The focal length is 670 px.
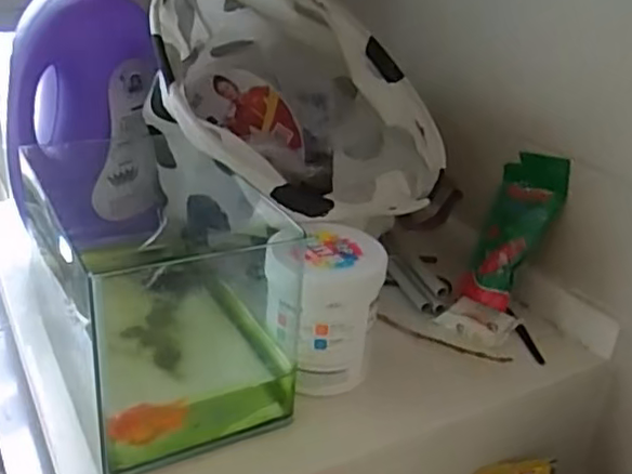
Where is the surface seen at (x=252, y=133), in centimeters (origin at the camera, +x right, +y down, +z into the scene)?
(-9.0, -14.8, 96.1)

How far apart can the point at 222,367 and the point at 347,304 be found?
13.3cm

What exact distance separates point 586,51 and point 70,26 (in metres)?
0.87

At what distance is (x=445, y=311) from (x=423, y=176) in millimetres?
168

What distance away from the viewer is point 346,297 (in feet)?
2.09

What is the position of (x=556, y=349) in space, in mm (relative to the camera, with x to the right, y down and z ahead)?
(289, 135, 803)

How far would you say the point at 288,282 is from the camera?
2.100 feet

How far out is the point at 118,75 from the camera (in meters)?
0.86

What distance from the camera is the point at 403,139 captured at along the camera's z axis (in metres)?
0.87

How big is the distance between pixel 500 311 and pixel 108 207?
21.38 inches

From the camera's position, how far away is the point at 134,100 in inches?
34.89

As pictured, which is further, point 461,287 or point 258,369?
point 461,287

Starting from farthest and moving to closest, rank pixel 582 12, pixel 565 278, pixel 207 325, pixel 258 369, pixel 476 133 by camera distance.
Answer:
pixel 476 133, pixel 582 12, pixel 565 278, pixel 207 325, pixel 258 369

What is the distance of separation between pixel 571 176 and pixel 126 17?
0.60m

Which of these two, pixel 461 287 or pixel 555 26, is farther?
pixel 555 26

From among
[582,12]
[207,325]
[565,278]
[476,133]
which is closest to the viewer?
[207,325]

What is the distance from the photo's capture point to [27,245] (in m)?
1.07

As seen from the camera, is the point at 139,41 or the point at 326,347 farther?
the point at 139,41

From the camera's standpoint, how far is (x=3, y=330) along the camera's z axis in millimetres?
908

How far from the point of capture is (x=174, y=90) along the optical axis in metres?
0.68

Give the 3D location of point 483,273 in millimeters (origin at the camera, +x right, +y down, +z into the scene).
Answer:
(212, 46, 847)

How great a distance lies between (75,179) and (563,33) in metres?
0.86

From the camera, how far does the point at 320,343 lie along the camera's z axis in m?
0.66
